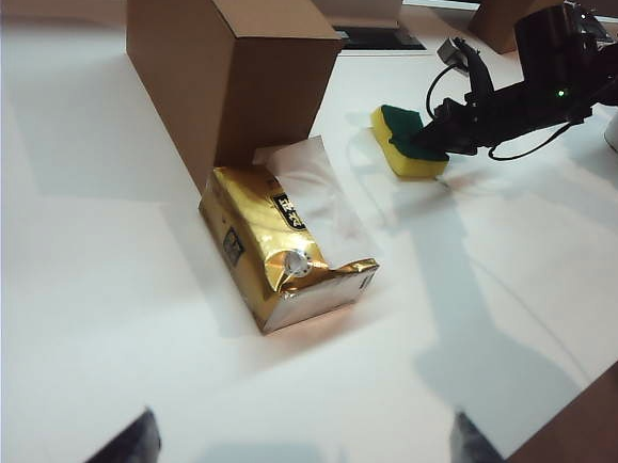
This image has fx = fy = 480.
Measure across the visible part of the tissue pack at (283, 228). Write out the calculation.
Actual size ≈ 14.0 cm
Opposite edges: (252, 165), (325, 311)
Apparent size = √((325 - 252)² + (311 - 165)²) = 163 px
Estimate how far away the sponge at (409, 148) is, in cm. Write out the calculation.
Actual size ≈ 10.8 cm
Opposite edges: (381, 107), (429, 176)
Apparent size = √((429 - 381)² + (176 - 107)²) = 84 px
Depth = focal length · actual size / apparent size = 480 · 10.8 / 84 = 61.7 cm
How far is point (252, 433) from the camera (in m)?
0.337
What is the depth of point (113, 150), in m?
0.452
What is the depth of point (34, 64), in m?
0.484
